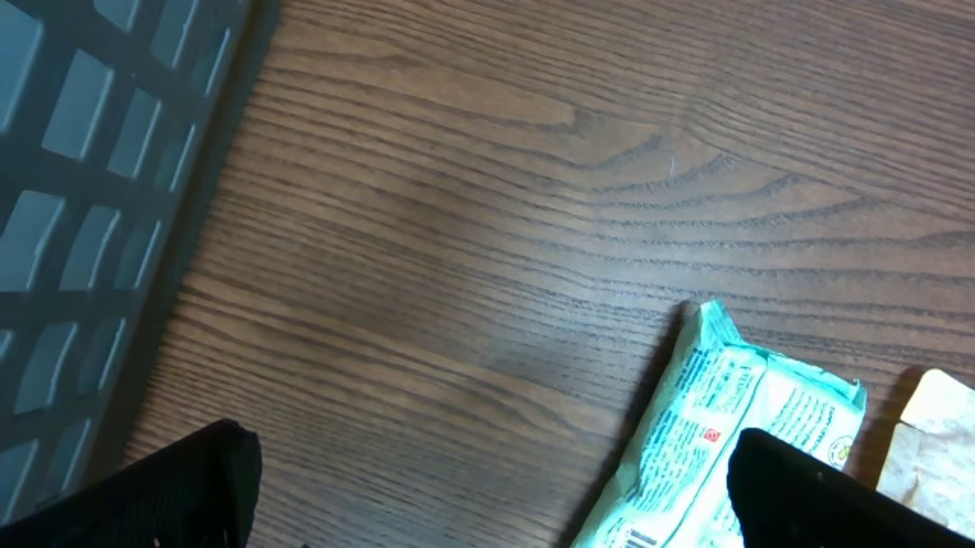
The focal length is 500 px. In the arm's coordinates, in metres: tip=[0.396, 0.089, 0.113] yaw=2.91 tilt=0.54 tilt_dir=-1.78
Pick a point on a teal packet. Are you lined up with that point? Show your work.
Teal packet: at (733, 387)
Spot straight below the gripper: (490, 376)
Error right in the picture ≈ 0.090 m
Error up in the picture ≈ 0.001 m
Picture right, in the arm's axes = (cos(yaw), sin(yaw)) = (cos(2.91), sin(2.91)) = (-0.973, 0.230)
Picture up, in the arm's axes = (-sin(yaw), cos(yaw)) = (-0.230, -0.973)
Move = error right * picture right + error up * picture up = 0.090 * (-0.973, 0.230) + 0.001 * (-0.230, -0.973) = (-0.088, 0.020) m
New position = tip + move = (0.396, 0.089) + (-0.088, 0.020) = (0.308, 0.109) m
Distance to move = sqrt((-0.088)^2 + 0.020^2) = 0.090 m
Lined up (within 0.02 m)? 0.090 >= 0.02, so no
